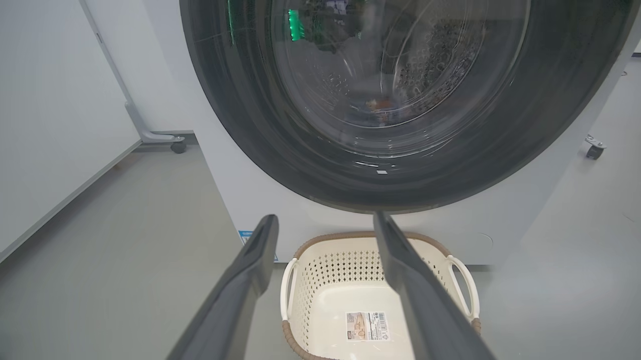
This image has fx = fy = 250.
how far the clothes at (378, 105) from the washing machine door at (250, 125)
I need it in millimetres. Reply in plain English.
About 182 mm.
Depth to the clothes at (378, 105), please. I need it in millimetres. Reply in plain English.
Maybe 354 mm.
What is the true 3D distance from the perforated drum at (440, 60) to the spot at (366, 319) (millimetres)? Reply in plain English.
Straight line: 446 mm.
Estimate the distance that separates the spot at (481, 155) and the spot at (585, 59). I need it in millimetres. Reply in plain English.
Best guess: 141 mm.
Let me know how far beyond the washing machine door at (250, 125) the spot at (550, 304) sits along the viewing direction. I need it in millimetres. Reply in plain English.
Depth difference is 130 mm.
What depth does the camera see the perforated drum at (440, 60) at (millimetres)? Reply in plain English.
Somewhere near 309 mm.
